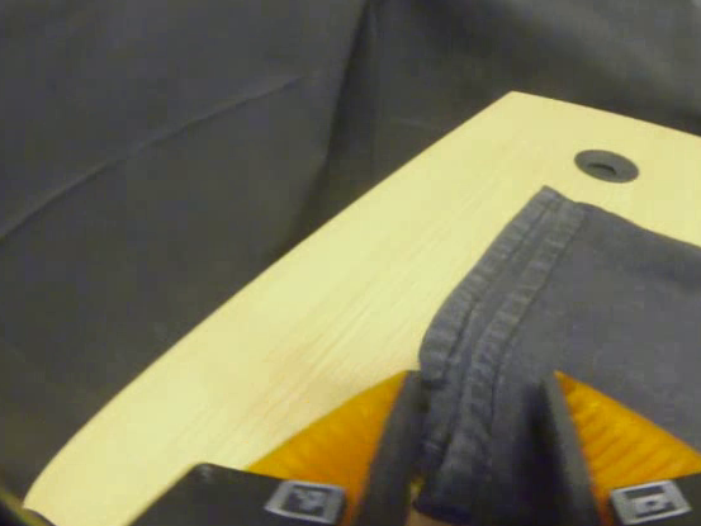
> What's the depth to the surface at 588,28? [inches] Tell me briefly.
The surface at 588,28 is at a depth of 17.7 in.
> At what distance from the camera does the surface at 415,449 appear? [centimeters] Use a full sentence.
The z-distance from the camera to the surface at 415,449 is 11.4 cm.
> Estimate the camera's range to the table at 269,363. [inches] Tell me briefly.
The table at 269,363 sits 7.6 in from the camera.
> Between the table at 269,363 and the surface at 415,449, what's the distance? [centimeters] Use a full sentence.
A straight line from the table at 269,363 to the surface at 415,449 would be 9.9 cm long.
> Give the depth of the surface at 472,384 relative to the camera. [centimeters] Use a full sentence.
The surface at 472,384 has a depth from the camera of 15.6 cm.
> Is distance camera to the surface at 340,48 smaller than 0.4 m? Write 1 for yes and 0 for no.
0
